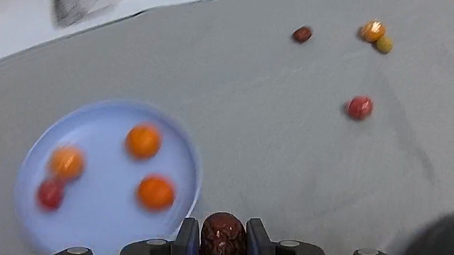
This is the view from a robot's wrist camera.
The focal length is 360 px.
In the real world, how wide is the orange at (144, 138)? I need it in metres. 0.041 m
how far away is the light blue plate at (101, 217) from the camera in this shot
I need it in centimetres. 35.2 cm
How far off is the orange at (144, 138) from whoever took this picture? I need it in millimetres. 385 mm
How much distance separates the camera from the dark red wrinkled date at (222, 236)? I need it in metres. 0.129 m
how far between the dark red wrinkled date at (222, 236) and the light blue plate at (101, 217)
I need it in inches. 10.3 in
